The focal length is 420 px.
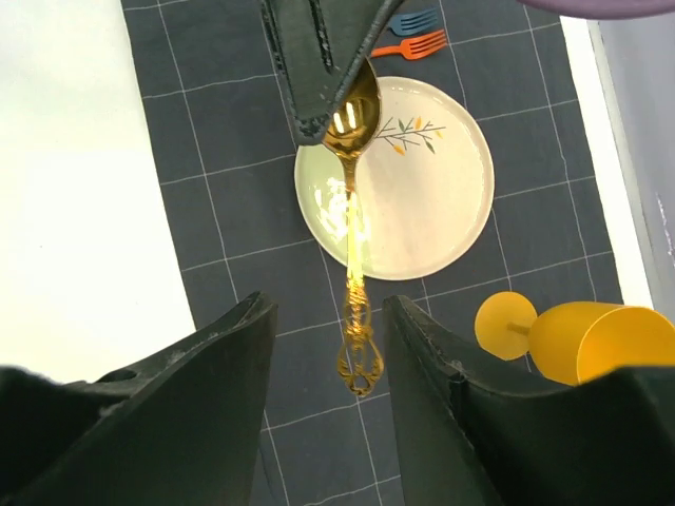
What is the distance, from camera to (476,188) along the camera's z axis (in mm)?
442

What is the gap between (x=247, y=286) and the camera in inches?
16.34

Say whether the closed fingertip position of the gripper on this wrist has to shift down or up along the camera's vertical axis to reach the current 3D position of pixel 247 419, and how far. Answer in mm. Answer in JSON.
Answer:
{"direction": "down", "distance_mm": 23}

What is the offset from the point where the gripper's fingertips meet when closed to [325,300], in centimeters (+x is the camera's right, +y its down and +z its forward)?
(-0.7, 3.4, 27.5)

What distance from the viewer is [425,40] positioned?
44.3cm

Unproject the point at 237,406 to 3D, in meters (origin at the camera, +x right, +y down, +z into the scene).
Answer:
(-0.021, 0.035, 0.091)

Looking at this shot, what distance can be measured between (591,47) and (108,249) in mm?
570

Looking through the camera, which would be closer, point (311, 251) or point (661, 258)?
point (311, 251)

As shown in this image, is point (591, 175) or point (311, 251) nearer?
point (311, 251)

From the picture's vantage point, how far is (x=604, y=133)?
46.9 cm

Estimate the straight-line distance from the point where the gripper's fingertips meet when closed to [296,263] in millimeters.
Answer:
274

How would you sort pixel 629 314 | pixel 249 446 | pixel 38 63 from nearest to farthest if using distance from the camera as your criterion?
pixel 249 446, pixel 629 314, pixel 38 63

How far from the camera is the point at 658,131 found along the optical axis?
0.463 meters

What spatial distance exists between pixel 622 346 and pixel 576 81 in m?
0.306

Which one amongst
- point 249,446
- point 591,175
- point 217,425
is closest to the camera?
point 217,425

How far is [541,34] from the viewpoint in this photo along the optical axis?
18.15 inches

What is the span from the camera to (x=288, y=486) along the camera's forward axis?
415 millimetres

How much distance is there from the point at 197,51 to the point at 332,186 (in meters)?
0.192

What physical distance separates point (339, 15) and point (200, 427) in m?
0.178

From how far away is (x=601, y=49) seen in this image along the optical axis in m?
0.476

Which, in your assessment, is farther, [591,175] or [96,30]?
[591,175]

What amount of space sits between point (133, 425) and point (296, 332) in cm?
38.0

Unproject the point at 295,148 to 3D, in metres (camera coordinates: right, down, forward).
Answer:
(-0.040, -0.104, 0.424)

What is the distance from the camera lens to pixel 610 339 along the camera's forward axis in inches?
13.12

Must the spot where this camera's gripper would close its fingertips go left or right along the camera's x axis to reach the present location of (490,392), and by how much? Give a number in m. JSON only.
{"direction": "right", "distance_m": 0.024}

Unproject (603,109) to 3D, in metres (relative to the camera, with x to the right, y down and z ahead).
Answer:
(0.308, -0.162, 0.470)

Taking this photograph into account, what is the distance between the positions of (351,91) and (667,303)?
493 millimetres
